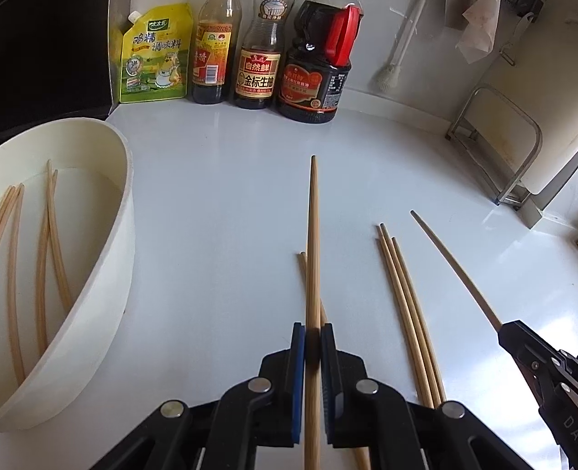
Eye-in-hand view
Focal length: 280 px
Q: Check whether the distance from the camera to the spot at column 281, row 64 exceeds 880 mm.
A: no
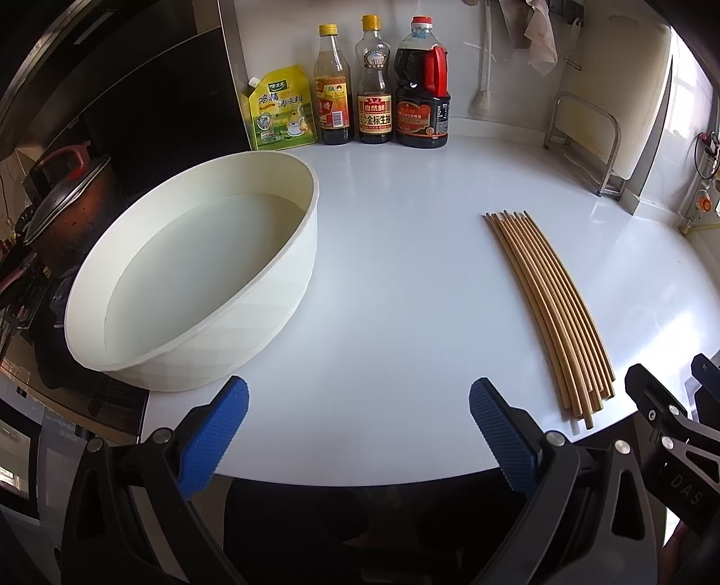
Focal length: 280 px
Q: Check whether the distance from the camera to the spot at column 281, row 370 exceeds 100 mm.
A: yes
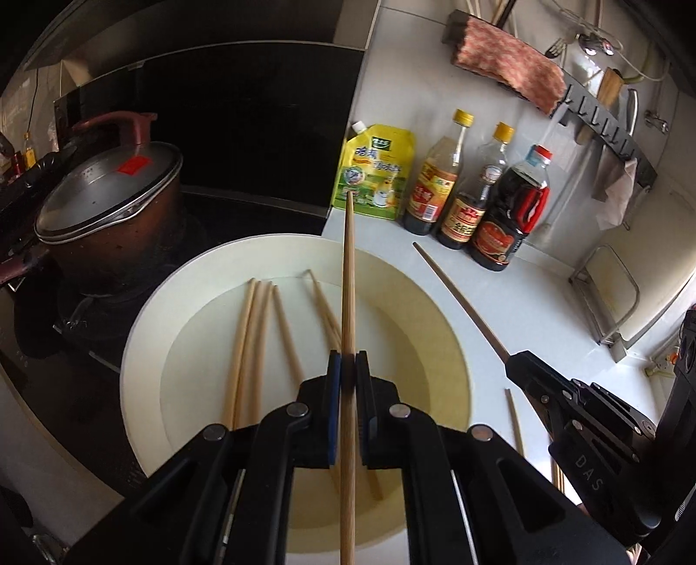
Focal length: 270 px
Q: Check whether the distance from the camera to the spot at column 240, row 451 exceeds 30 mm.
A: yes
